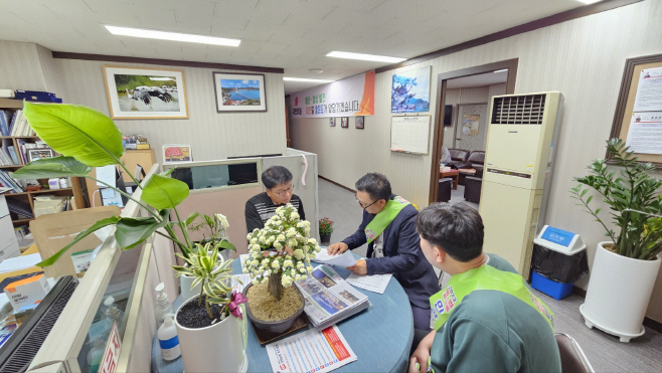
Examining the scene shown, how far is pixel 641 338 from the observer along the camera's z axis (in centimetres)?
203

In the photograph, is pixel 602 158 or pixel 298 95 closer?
pixel 602 158

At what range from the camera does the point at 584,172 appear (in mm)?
2424

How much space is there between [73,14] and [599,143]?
4.64 meters

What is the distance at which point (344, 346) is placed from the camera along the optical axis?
0.99 metres

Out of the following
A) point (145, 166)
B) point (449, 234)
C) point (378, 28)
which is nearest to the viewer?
point (449, 234)

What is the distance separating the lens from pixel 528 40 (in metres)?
2.73

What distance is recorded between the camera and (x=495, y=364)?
762mm

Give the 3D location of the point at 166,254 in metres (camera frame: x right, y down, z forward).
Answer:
(-1.02, 0.42, 1.70)

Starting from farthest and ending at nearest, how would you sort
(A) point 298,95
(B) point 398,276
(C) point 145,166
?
(A) point 298,95
(C) point 145,166
(B) point 398,276

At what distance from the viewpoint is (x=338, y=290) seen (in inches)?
50.4

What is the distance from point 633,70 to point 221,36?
3.71 m

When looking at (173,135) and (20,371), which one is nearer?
(20,371)

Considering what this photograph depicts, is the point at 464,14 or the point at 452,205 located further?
the point at 464,14

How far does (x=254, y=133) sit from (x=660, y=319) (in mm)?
5219

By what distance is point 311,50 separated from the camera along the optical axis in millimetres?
3641

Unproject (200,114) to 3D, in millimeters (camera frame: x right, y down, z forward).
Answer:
(-2144, -1192, 4512)

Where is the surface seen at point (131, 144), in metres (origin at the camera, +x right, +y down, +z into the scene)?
(-2.84, -0.60, 3.90)

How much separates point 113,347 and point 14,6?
3.18m

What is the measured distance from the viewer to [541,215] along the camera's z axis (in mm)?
2736

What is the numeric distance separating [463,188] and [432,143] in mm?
2944

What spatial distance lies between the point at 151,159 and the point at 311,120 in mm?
4772

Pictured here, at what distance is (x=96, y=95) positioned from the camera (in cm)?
392
